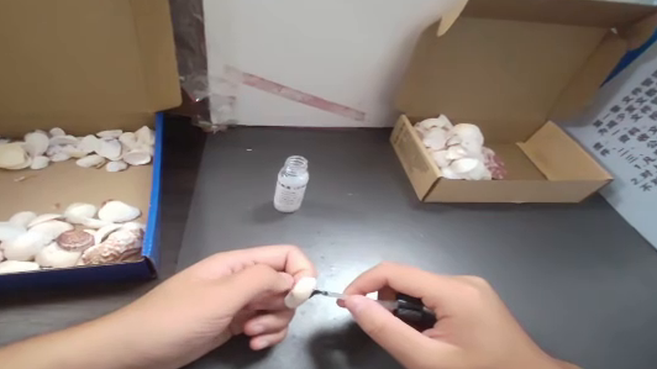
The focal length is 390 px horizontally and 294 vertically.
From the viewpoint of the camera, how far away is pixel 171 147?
1.224 ft

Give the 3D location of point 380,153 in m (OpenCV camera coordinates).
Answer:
(0.056, -0.045, 0.437)

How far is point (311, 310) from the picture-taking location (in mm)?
265

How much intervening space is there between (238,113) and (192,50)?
0.301 feet

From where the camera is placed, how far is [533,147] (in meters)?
0.47

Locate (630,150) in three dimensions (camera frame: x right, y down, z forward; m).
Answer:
(0.289, -0.043, 0.407)

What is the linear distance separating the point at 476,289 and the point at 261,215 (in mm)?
184

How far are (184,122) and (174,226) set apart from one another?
17.1cm

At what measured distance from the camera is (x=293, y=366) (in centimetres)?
23.1

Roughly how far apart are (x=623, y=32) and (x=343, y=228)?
0.34 meters

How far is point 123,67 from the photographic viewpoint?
1.073 ft

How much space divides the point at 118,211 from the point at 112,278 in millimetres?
82

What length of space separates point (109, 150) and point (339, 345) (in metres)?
0.29

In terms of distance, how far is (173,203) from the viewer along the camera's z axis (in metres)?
0.32

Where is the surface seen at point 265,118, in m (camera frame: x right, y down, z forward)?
(-0.069, -0.094, 0.416)

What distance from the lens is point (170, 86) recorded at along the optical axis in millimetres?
331

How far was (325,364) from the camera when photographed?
0.23 m

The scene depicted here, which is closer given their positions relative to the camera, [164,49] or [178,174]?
[164,49]

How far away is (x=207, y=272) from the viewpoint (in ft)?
0.67
